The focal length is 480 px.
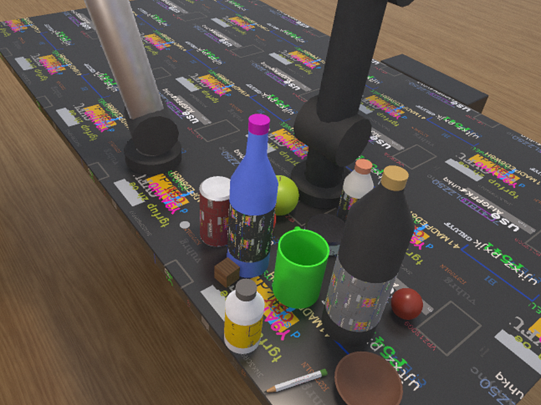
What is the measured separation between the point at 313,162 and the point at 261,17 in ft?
3.377

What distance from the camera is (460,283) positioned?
0.877 meters

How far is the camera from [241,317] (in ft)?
2.215

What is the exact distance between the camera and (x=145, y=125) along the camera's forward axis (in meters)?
0.952

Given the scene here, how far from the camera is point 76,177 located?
6.422 feet

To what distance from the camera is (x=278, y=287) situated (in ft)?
2.605

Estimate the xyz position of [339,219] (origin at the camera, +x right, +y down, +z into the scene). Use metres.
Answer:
(0.133, 0.032, 0.926)

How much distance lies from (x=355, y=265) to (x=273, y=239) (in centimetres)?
29.2

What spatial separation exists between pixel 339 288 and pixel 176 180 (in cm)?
47.6

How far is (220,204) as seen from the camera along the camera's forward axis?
32.15 inches

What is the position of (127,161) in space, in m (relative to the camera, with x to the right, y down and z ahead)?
(-0.311, -0.089, 1.032)

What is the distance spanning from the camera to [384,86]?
1437 millimetres

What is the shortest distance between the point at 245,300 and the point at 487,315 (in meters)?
0.438

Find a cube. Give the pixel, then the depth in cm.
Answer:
[227,272], 80.9 cm

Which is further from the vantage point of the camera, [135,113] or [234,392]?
[234,392]

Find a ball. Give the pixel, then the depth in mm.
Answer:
(406, 303), 776 mm

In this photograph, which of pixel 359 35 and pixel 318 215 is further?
pixel 318 215

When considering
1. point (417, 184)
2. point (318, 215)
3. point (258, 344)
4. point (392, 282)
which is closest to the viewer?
point (392, 282)

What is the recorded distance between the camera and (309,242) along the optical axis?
0.808 meters

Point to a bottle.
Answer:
[243, 317]

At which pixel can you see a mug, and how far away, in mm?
(299,278), 753 mm
